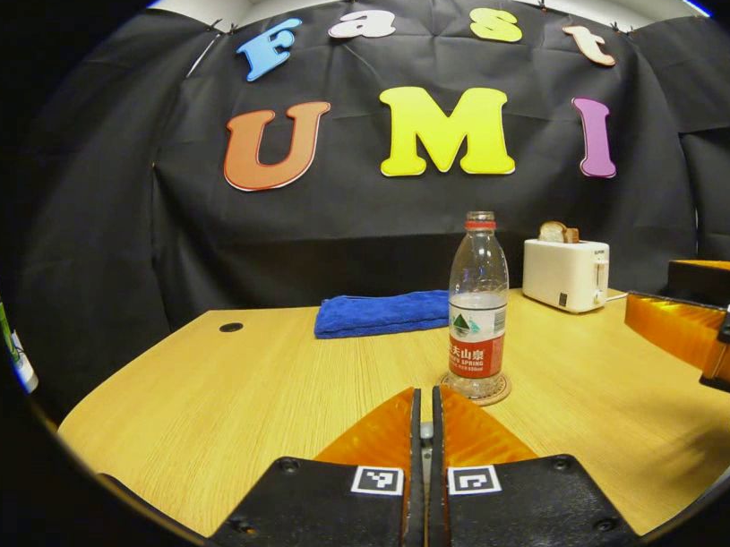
The spot at (x=573, y=86) has a depth from the camera of 53.9 cm.
When the spot at (x=580, y=440) and the spot at (x=383, y=60) are compared by distance to the camera, the closer is the spot at (x=580, y=440).
Measured in 3D, the distance from the spot at (x=383, y=60) to the spot at (x=276, y=285) is 78.3 cm.
Relative to the camera, the spot at (x=442, y=166) sits at a depth of 63.2 cm.
The spot at (x=442, y=166) lies at a distance from the spot at (x=445, y=84) of about 29.5 cm.
The straight-line distance between the spot at (x=580, y=440) and the spot at (x=573, y=86) is 105.1 cm.
